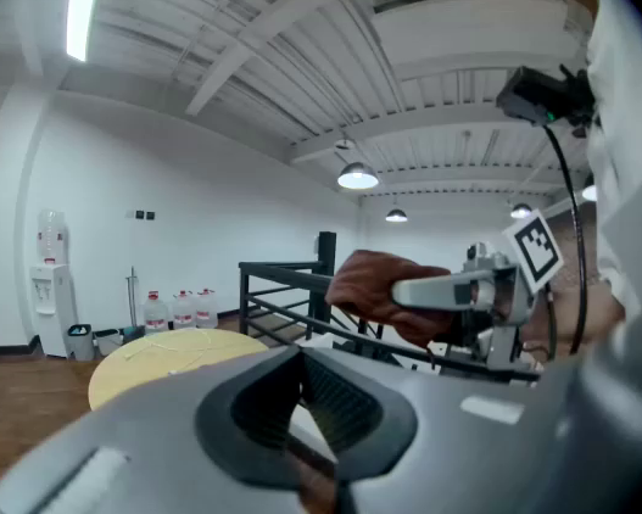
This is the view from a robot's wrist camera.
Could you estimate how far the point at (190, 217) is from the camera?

5.3 ft

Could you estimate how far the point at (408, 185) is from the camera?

9.7 ft

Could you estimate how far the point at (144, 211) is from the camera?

4.1 ft

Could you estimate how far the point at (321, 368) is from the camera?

0.3 ft

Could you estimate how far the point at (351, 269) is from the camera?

0.7 ft

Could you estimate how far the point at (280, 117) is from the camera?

5.9 ft

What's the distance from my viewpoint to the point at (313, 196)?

9.6 ft

